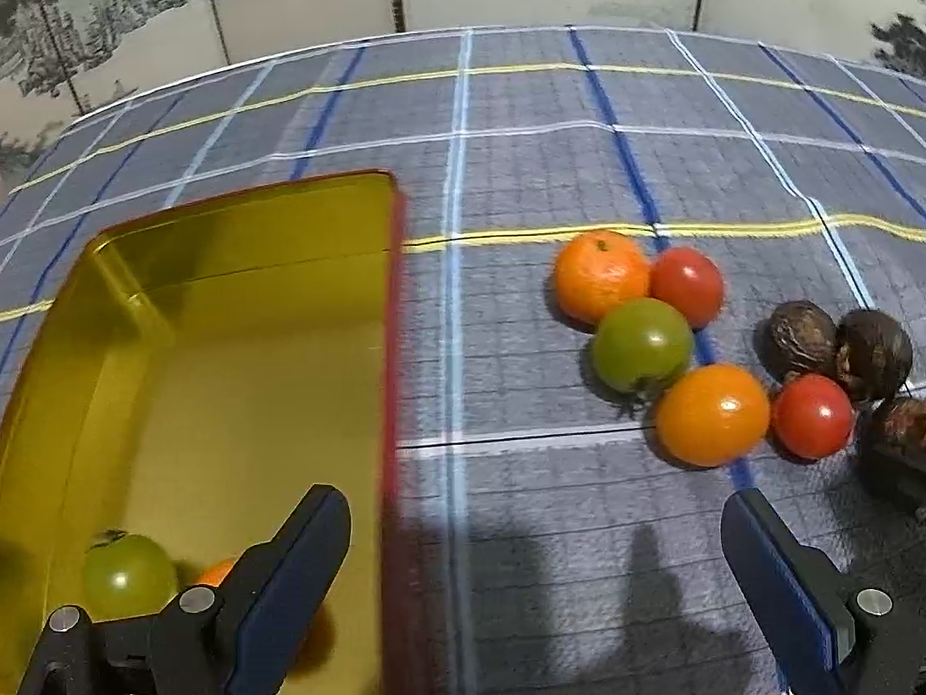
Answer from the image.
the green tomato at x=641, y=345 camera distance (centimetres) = 17.4
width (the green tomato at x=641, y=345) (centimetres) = 3.7
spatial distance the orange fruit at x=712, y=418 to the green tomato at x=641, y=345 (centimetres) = 3.5
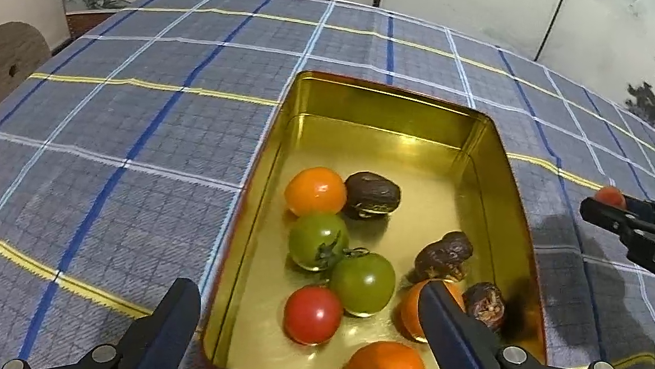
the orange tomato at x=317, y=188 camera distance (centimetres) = 21.7
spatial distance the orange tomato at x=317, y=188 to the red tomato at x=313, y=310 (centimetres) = 7.9
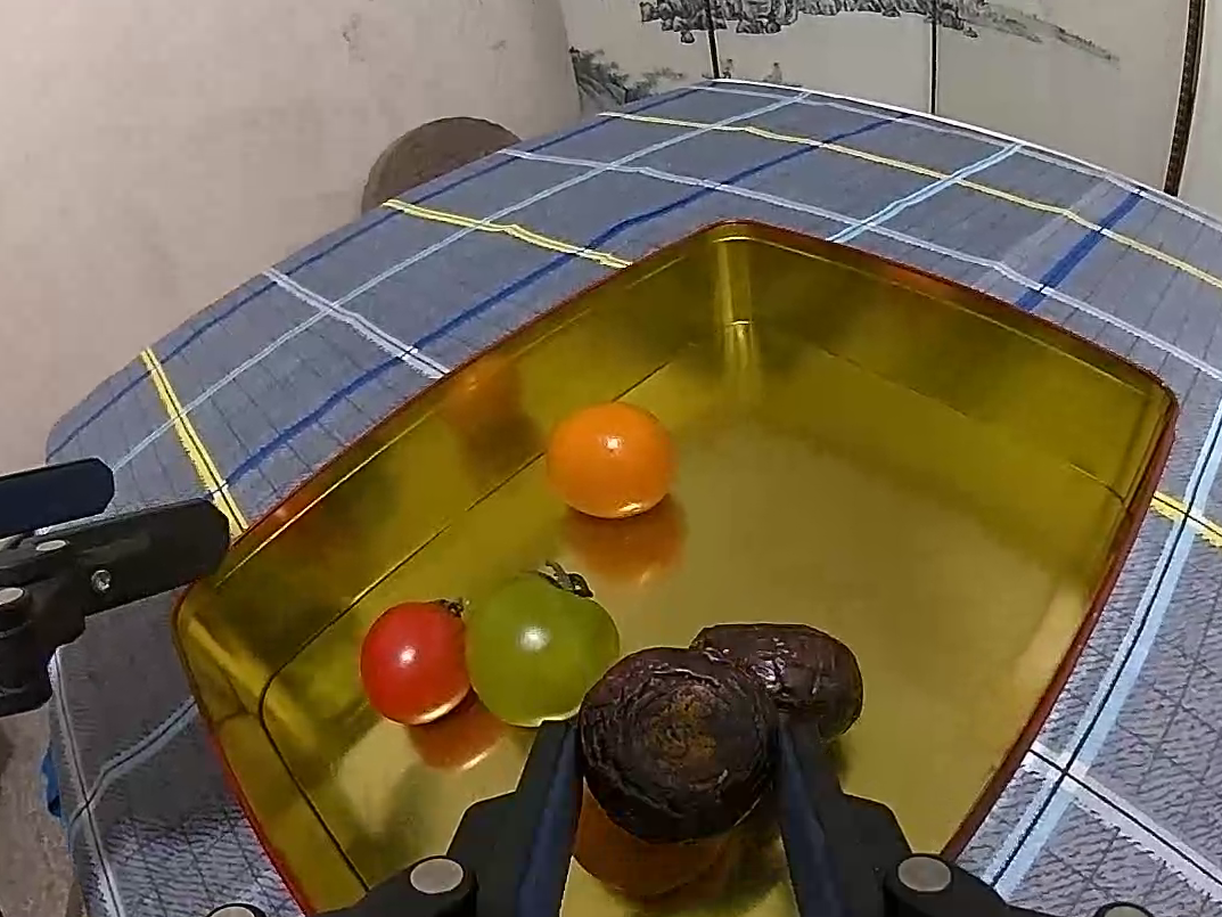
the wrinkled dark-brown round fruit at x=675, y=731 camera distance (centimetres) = 11.3
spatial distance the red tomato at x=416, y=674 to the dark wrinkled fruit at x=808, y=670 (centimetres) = 9.3
